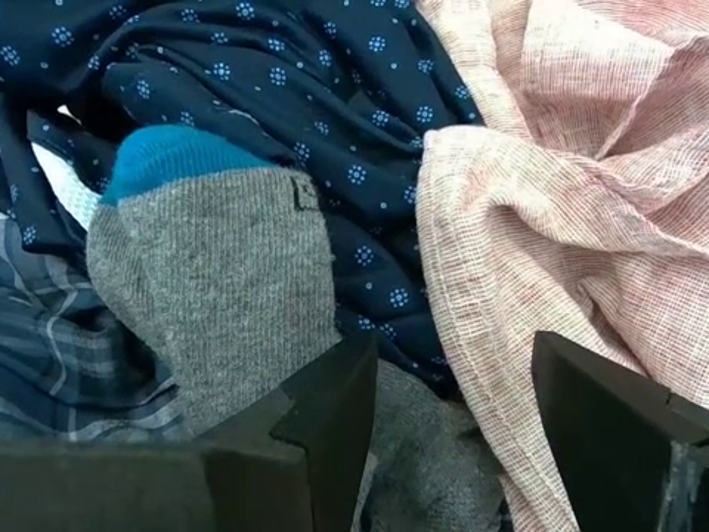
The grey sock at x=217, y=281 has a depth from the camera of 97 millimetres.
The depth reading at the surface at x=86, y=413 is 126 millimetres.
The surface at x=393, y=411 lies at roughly 119 millimetres from the camera.
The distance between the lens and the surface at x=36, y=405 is 121 millimetres.
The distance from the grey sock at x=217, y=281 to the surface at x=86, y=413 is 61 millimetres.
